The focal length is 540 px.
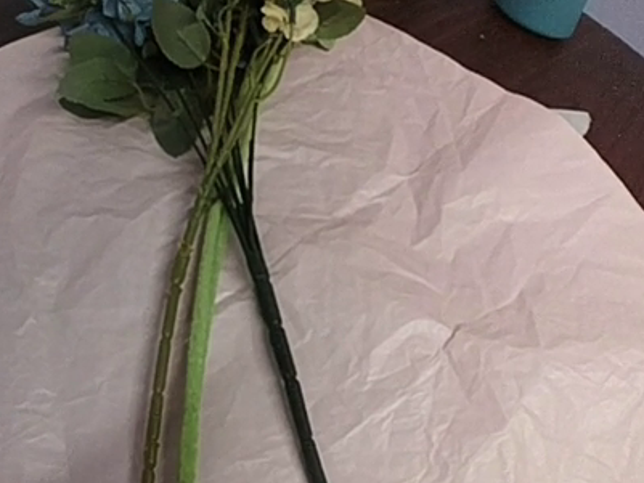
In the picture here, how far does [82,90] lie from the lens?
291 millimetres

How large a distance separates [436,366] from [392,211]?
10.1 cm

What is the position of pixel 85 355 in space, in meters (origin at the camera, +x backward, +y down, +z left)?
(-0.226, 0.052, 0.108)

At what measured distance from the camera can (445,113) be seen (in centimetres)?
38.7

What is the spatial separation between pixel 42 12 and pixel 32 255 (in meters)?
0.189

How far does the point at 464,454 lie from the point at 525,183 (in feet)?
0.627

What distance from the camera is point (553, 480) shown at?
9.33 inches

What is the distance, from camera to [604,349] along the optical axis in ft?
0.935

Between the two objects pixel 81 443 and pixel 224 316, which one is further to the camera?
pixel 224 316

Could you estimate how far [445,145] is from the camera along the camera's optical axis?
36.4 centimetres

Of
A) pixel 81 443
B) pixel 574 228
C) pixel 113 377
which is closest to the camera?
pixel 81 443

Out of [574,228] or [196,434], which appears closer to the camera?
[196,434]

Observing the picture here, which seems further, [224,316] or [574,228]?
[574,228]

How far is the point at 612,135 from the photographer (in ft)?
1.470

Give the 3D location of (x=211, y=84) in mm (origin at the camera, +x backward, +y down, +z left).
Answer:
(-311, -95, 65)

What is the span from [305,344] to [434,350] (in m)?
0.066

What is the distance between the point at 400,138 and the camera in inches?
14.35

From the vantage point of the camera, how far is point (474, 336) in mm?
275

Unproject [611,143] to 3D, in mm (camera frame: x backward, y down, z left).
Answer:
(-440, -90, -263)

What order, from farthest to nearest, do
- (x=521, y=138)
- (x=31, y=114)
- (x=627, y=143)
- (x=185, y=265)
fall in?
(x=627, y=143)
(x=521, y=138)
(x=31, y=114)
(x=185, y=265)

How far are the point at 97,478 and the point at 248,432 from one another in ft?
0.228

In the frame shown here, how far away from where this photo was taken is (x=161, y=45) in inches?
11.81

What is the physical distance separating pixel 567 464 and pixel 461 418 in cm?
6.7
